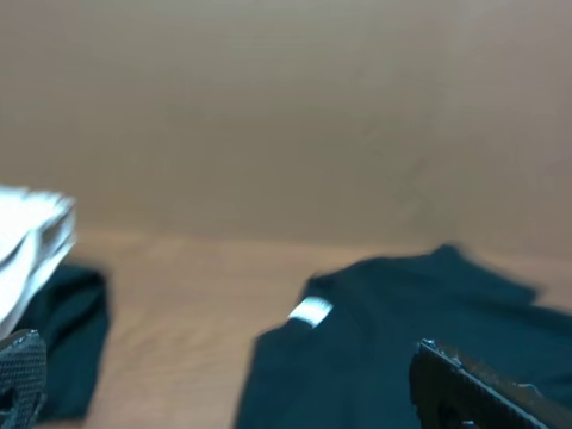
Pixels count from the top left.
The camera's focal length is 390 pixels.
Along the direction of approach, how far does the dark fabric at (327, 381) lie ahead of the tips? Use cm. The dark fabric at (327, 381) is 18.7 cm ahead.
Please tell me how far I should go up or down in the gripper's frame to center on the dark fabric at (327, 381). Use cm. The up/down offset of the dark fabric at (327, 381) from the tool axis, in the tool frame, is 22.9 cm down.
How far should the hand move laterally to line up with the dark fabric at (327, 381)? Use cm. Roughly 9.0 cm to the right for the dark fabric at (327, 381).
